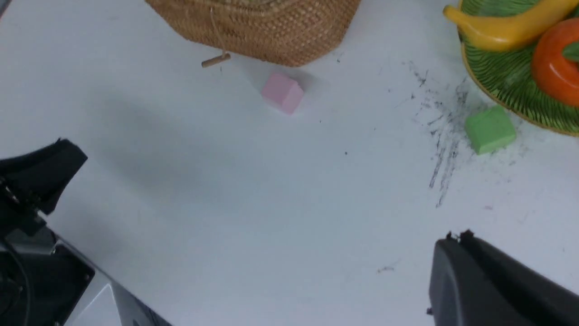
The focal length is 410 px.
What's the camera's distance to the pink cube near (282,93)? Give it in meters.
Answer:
0.491 m
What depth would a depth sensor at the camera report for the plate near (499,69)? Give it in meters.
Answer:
0.438 m
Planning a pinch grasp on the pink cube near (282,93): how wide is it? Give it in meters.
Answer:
0.048 m
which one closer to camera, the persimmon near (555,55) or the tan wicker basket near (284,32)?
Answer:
The persimmon
